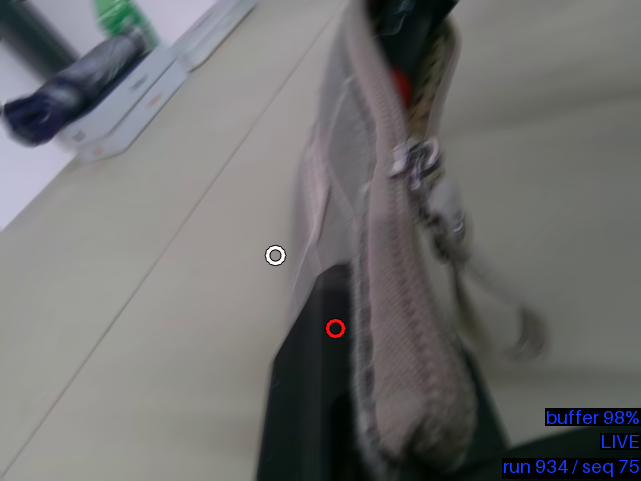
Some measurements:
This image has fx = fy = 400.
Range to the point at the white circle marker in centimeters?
22.0 centimeters
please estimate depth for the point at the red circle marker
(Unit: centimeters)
6.7 centimeters
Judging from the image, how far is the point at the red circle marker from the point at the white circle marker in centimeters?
15.6 centimeters
